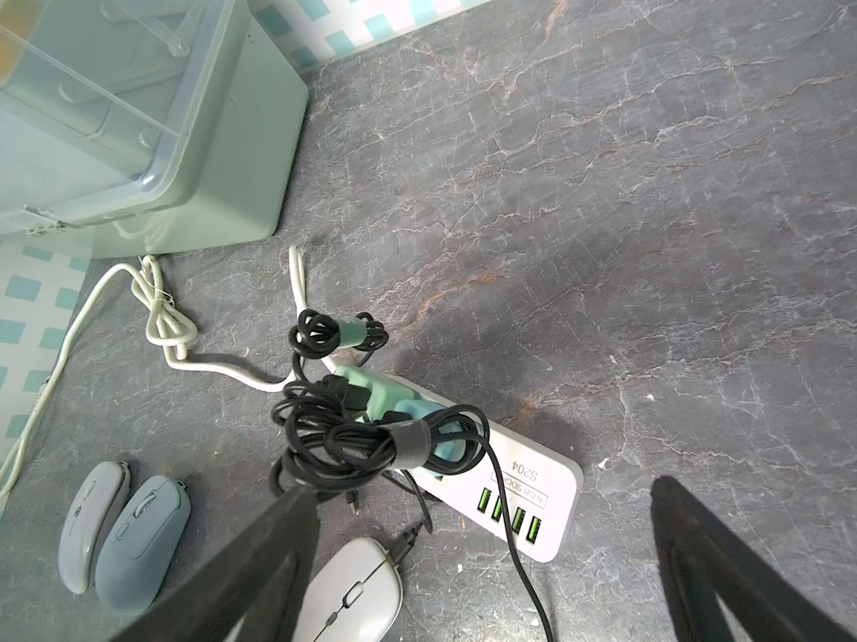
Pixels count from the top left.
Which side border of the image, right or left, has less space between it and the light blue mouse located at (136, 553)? left
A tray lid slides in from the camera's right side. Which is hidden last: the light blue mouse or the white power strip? the light blue mouse
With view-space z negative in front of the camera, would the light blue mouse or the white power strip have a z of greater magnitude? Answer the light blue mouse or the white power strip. the light blue mouse
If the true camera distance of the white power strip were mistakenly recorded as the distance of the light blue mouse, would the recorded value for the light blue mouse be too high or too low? too low
